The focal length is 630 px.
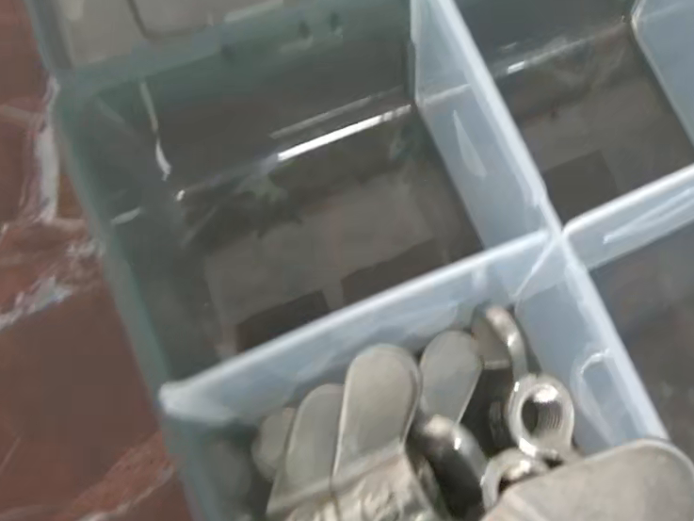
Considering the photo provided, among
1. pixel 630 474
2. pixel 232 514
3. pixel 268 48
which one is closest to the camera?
pixel 630 474

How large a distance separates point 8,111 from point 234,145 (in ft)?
0.209

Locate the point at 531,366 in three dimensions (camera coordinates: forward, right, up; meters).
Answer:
(0.137, 0.042, -0.022)

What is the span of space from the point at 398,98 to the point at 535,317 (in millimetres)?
76

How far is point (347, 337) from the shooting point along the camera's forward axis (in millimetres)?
120

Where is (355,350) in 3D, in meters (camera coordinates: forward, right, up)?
(0.127, 0.003, -0.016)

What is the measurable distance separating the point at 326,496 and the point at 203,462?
2.6cm

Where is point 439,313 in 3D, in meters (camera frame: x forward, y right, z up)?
(0.125, 0.019, -0.010)

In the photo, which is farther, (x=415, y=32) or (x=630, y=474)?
(x=415, y=32)

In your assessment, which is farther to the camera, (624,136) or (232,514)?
(624,136)

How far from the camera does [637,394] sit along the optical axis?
103 millimetres

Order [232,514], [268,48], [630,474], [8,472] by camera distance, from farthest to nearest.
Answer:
1. [8,472]
2. [268,48]
3. [232,514]
4. [630,474]

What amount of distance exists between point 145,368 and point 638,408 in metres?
0.087

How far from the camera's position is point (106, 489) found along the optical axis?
167mm

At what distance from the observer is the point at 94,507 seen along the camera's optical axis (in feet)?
0.547

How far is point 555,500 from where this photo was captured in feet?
0.280

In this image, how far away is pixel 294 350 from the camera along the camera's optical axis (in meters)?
0.115

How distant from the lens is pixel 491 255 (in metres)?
0.112

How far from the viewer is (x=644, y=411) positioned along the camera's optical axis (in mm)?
102

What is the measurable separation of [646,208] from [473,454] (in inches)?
2.33

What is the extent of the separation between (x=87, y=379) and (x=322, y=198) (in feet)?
0.228

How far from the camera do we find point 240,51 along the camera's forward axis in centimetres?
14.6
